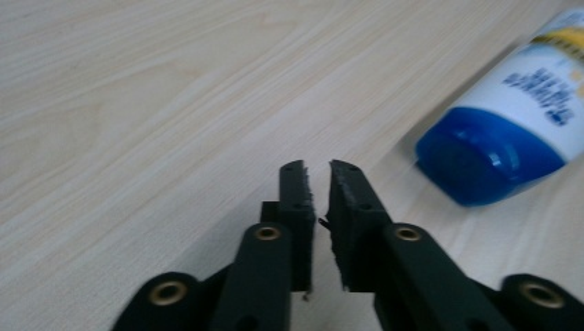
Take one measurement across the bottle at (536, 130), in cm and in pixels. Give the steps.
Real size ≈ 5.4 cm
Edge pixels: (489, 74), (564, 163)
Apparent size = √((564 - 489)² + (163 - 74)²) = 116 px
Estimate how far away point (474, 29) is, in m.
0.229
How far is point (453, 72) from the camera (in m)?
0.198
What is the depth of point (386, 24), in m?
0.219
